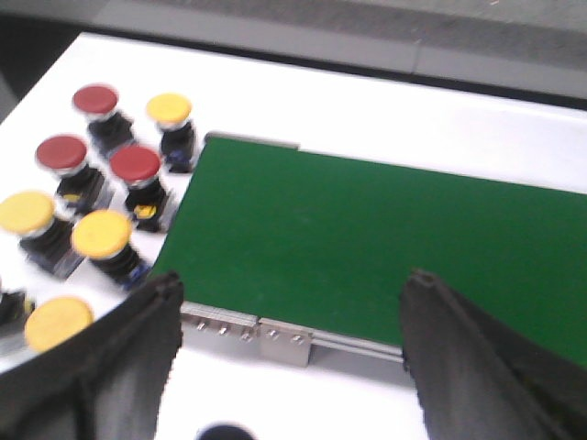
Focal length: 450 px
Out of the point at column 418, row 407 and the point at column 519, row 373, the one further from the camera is the point at column 418, row 407.
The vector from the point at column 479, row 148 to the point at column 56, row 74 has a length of 473 millimetres.
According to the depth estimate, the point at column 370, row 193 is 337 millimetres from the camera.
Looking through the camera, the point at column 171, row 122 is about 377 millimetres away.
